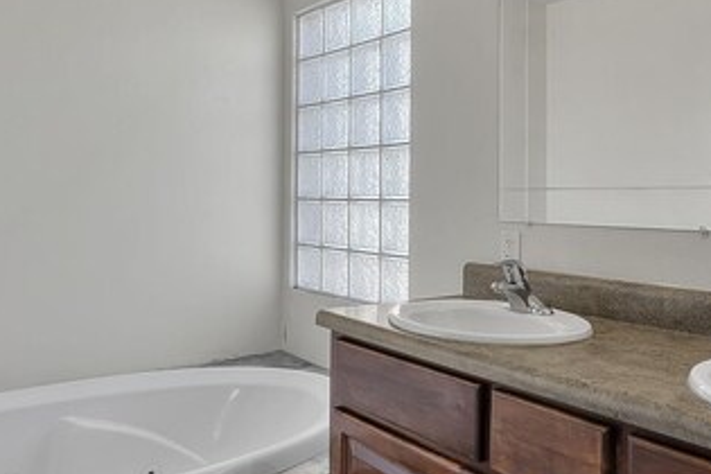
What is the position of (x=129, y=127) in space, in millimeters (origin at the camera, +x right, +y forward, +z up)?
(-922, 2765, 457)

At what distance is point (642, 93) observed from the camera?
5.44 feet

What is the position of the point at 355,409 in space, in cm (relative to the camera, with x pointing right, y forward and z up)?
(0, 163, -40)

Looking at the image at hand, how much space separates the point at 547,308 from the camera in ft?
5.54

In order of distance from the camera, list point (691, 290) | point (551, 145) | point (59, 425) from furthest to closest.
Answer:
point (59, 425)
point (551, 145)
point (691, 290)

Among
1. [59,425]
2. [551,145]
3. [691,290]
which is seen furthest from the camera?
[59,425]

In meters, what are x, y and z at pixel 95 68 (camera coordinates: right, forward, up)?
(-1.03, 2.67, 0.68)

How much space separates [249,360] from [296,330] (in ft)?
0.79

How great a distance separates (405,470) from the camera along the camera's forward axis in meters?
1.45

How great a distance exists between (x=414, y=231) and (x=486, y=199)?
37 cm

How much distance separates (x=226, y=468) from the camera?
5.51 ft

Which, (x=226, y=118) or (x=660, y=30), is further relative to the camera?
(x=226, y=118)

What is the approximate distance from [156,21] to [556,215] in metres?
1.88

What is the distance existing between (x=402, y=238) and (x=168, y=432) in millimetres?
1096

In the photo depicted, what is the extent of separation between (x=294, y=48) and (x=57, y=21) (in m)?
0.99

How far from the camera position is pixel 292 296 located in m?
3.11

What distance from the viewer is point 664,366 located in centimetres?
120

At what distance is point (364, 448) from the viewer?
1582 mm

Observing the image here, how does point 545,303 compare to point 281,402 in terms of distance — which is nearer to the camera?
point 545,303

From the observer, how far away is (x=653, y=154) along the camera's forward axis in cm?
163

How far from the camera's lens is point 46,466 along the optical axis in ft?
7.59

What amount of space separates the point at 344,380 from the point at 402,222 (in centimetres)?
95

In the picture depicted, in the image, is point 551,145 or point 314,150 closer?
point 551,145
